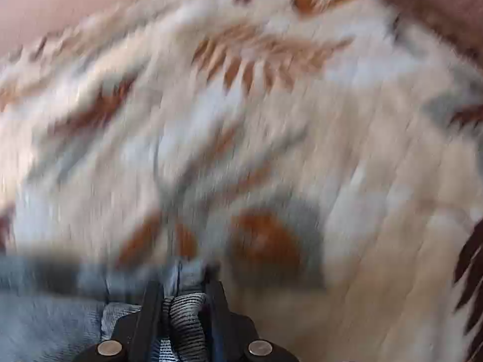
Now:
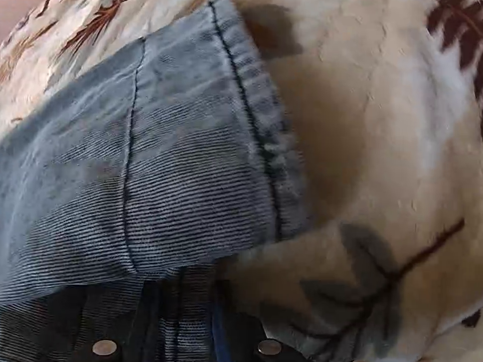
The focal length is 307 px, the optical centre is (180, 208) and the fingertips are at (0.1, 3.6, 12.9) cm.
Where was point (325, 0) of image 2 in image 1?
[362, 210]
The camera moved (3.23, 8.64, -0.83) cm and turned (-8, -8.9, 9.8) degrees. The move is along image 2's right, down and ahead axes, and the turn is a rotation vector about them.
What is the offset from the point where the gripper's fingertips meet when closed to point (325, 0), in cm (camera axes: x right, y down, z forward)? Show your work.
In image 1: (362, 210)
Lens distortion: too large to triangulate
Estimated depth ≈ 13.5 cm
Right of the camera ≈ 8.6 cm
Down from the camera ≈ -12.3 cm
Offset = (right, down, depth) - fingertips = (8.6, -12.3, 13.5) - (0.1, 3.6, 12.9) = (8.5, -15.9, 0.6) cm
Between the fingers? no
